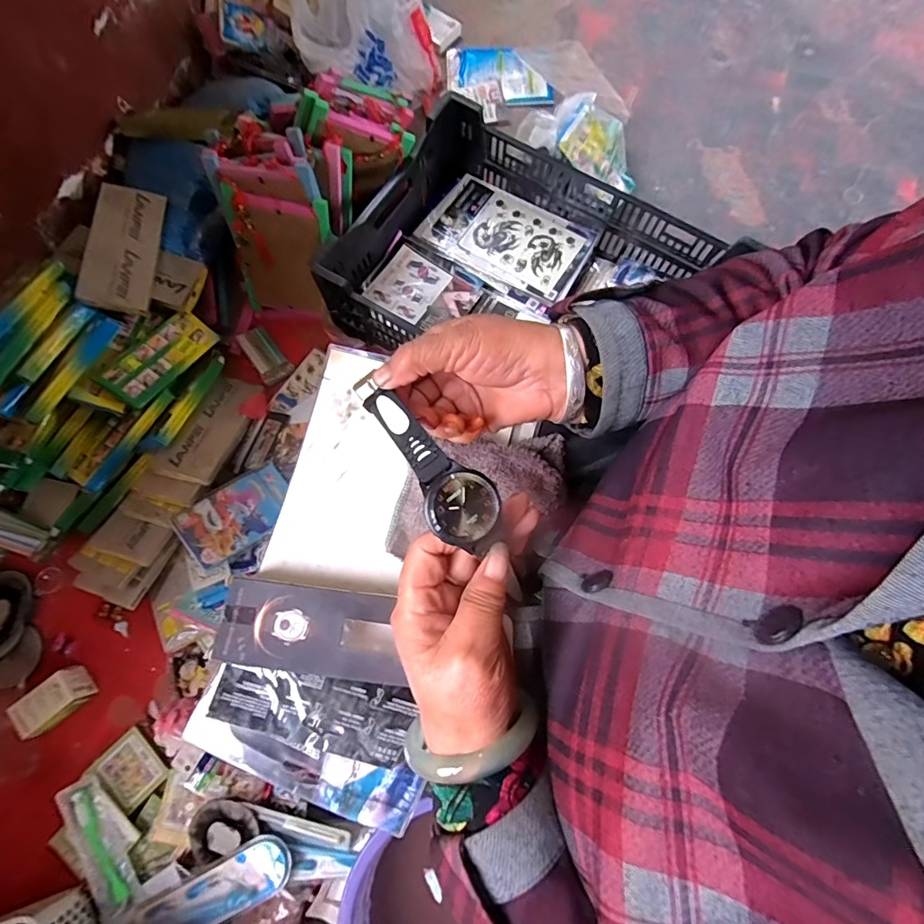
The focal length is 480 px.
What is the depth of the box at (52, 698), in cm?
69.7
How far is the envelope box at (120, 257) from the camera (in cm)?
74.2
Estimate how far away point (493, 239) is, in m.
0.855
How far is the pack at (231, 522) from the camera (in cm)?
73.9
